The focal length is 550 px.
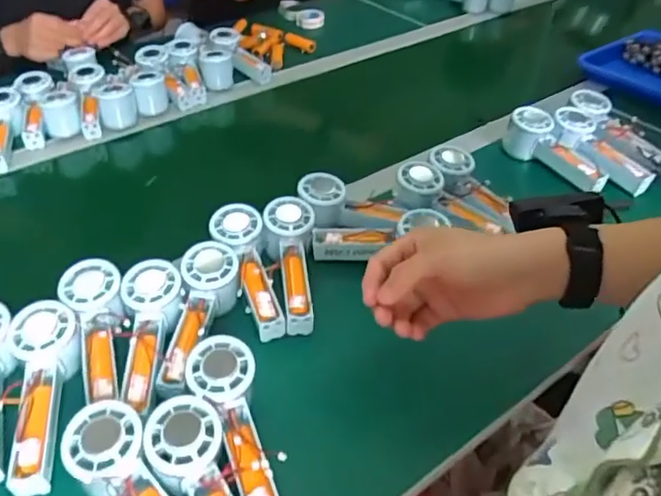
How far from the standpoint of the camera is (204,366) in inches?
18.70

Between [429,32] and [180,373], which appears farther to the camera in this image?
[429,32]

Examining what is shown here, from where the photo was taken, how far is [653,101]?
991mm

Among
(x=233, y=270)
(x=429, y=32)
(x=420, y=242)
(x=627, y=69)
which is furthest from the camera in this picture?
(x=429, y=32)

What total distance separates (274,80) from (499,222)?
0.509 metres

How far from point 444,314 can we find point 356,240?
0.532 feet

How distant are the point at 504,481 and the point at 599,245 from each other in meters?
0.323

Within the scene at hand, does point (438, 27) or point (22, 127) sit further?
point (438, 27)

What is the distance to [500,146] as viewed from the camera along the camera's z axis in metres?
0.823

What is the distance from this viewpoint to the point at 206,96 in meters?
0.885

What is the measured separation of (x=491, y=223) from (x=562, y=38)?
1.263m

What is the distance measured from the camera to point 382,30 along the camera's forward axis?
1279 mm

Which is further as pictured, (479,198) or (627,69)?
(627,69)

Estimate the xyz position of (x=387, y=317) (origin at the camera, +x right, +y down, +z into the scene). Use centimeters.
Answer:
(4.4, 5.2, 45.3)

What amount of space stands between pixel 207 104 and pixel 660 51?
2.804 feet

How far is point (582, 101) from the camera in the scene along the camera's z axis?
0.836 meters

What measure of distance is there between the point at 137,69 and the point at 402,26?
677 millimetres

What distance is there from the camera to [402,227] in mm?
620

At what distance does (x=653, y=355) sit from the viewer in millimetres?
324

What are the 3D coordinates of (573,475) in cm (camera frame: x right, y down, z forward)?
(15.0, 13.8, 37.9)

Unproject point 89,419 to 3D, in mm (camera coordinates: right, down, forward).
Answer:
(-187, 129, 434)

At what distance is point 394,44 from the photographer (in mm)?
1112

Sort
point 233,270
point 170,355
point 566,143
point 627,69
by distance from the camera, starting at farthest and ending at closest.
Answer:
1. point 627,69
2. point 566,143
3. point 233,270
4. point 170,355
